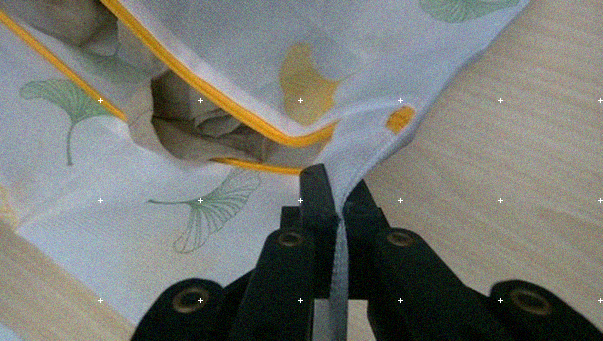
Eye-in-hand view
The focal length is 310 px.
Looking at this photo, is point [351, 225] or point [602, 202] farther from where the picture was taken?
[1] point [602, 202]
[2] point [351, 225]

[1] point [602, 202]

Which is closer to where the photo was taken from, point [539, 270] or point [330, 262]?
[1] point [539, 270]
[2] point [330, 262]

[2] point [330, 262]

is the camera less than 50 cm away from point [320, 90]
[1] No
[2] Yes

[2] Yes

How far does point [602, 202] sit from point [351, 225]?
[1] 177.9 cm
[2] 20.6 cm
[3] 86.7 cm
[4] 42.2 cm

[2] 20.6 cm

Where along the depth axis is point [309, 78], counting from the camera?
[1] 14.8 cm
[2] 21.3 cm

[2] 21.3 cm

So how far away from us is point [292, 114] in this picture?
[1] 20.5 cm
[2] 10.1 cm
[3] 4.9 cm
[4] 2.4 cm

[1] 20.5 cm

